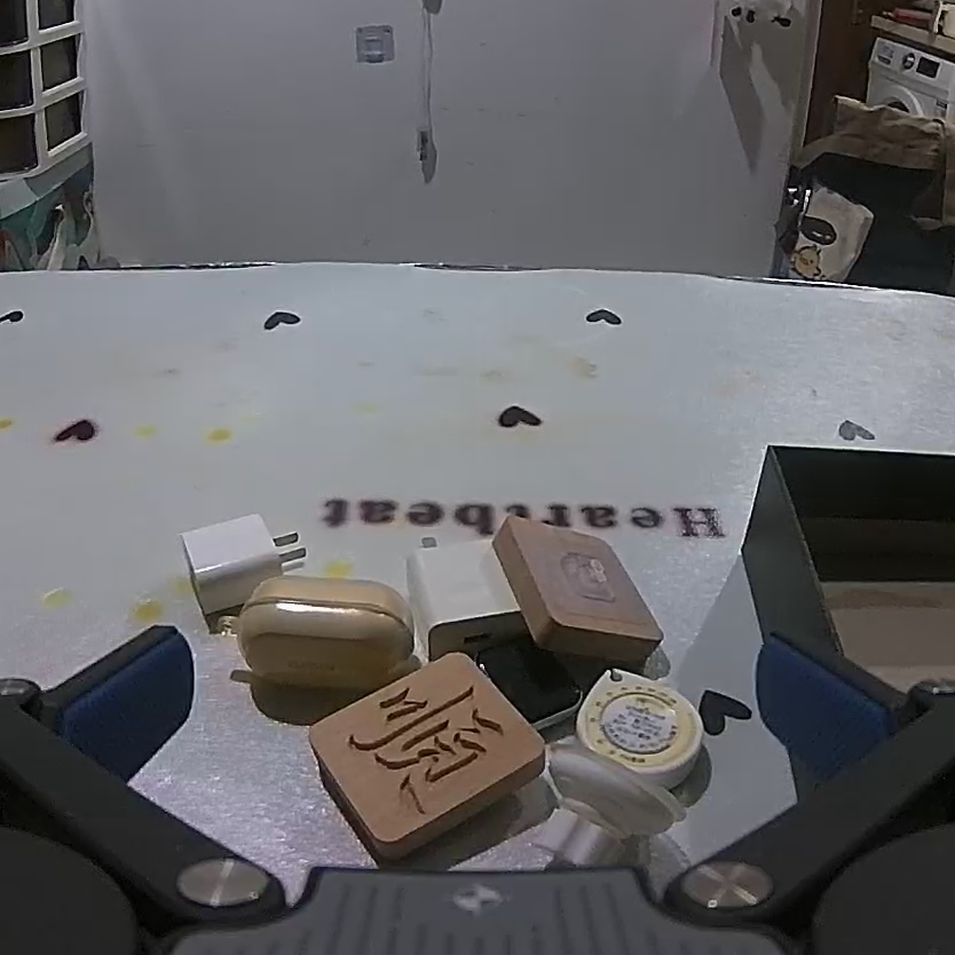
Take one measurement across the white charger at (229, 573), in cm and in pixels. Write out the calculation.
Actual size ≈ 4.3 cm
Edge pixels: (192, 583), (283, 559)
Size in pixels = √((283 - 192)² + (583 - 559)²) = 94 px
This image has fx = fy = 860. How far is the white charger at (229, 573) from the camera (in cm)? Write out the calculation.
Distance from the camera = focal length · actual size / size in pixels = 860 · 4.3 / 94 = 39.3 cm
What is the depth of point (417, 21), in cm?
111.7
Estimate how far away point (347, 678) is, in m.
0.33
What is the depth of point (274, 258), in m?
1.30
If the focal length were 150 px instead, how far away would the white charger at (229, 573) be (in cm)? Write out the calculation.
Distance from the camera = focal length · actual size / size in pixels = 150 · 4.3 / 94 = 6.9 cm
